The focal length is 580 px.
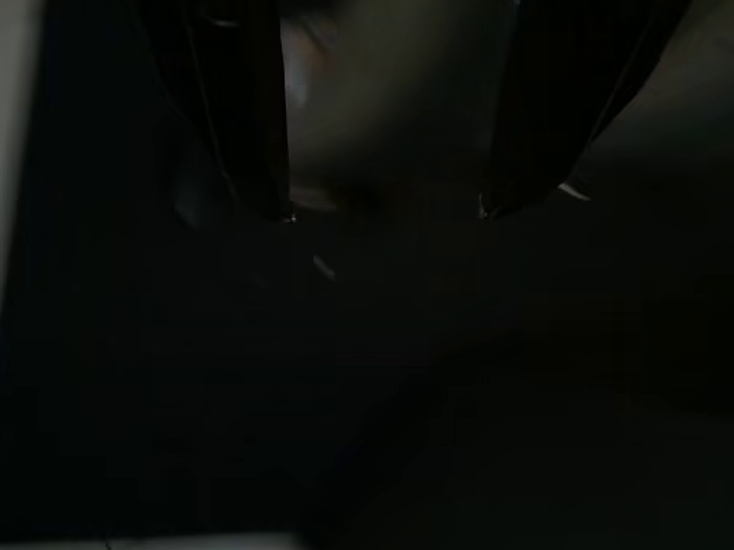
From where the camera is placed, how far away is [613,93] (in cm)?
8.0

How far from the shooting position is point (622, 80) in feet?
0.26

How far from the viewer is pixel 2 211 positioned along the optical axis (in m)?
0.54

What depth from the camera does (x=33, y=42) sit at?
1.780ft

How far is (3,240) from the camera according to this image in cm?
54.2
